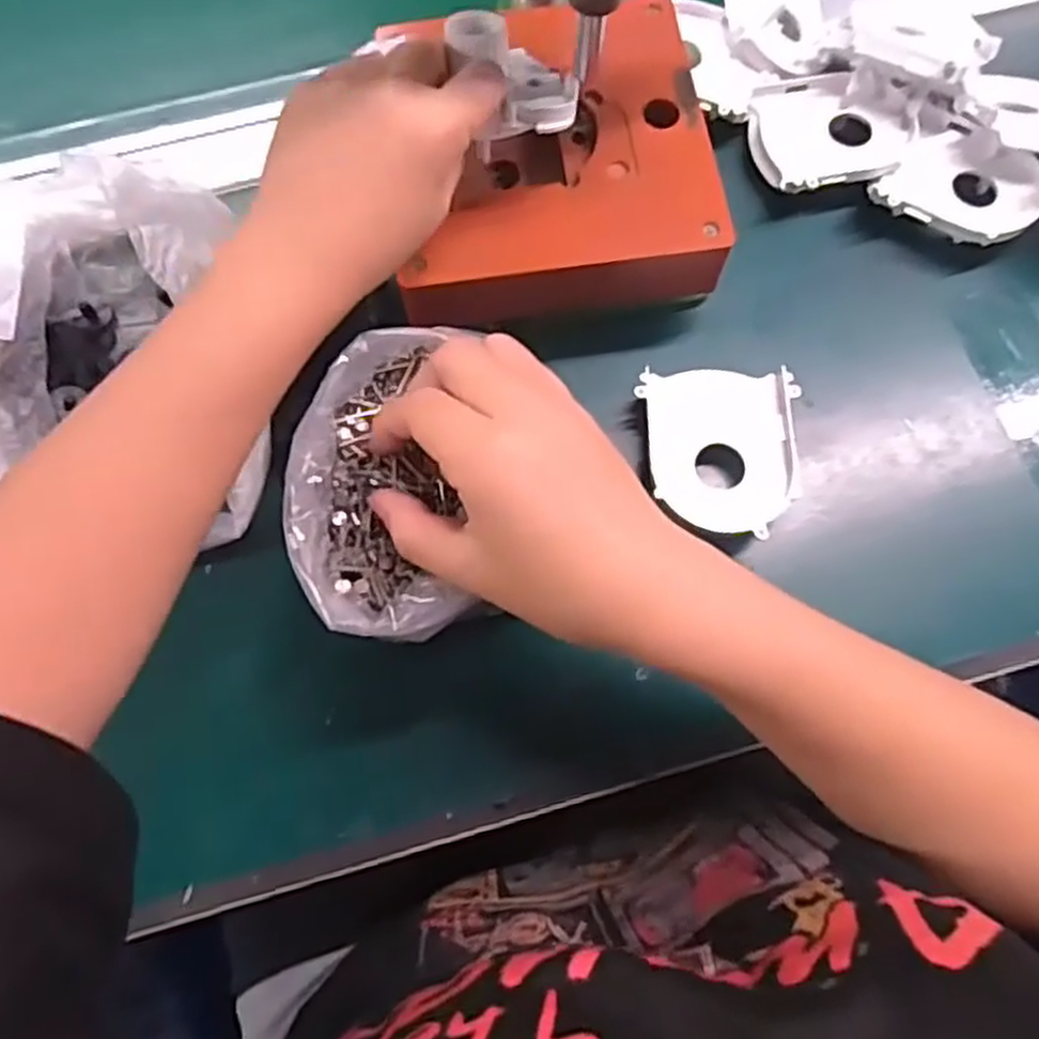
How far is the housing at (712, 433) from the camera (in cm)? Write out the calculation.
Edges: (717, 369), (717, 535)
Physical size ≈ 7.9 cm
Size in the image = 535 - 369 = 166 px
Focal length ≈ 840 px
Distance from the camera = focal length * physical size / size in the image = 840 * 7.9 / 166 = 40.0 cm
